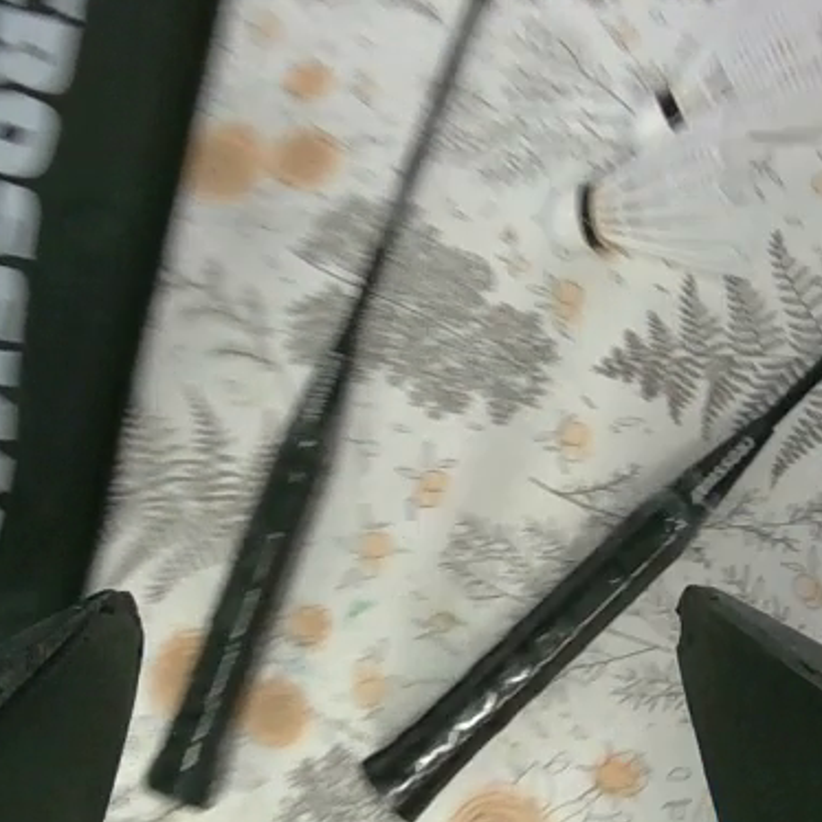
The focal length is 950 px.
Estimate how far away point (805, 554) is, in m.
0.356
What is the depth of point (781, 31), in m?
0.388
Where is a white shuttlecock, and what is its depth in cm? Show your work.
Pixel: (658, 209)
Opposite edges: (566, 182), (741, 205)
Size in pixels = √((741 − 566)² + (205 − 182)²) = 177 px
Real size ≈ 7.1 cm
Depth = focal length × real size ÷ size in pixels = 950 × 7.1 ÷ 177 = 38.1 cm
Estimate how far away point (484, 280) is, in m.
0.404
